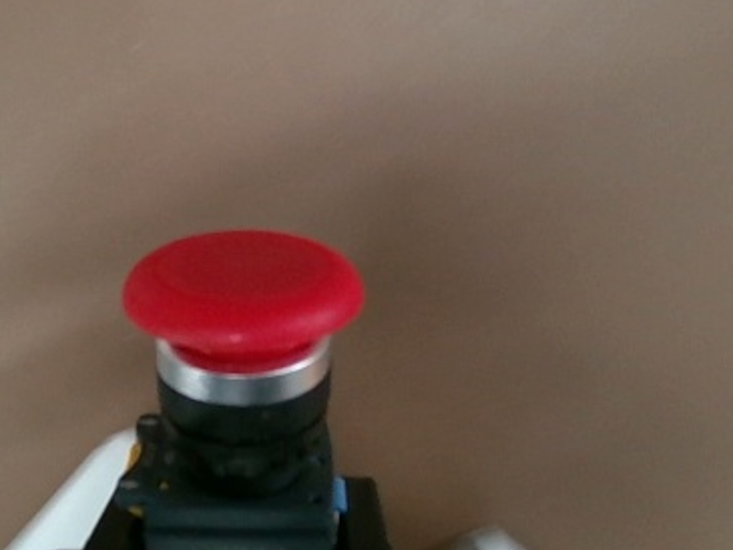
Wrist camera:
1. Which is at a greater distance from the camera, the surface at (300, 360) or the surface at (587, 374)? Tell me briefly.
The surface at (587, 374).
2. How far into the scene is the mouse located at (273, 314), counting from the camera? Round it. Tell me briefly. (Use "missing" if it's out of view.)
missing
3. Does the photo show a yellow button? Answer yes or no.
No
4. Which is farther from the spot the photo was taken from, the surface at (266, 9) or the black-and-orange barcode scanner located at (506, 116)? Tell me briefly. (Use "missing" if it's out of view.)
missing
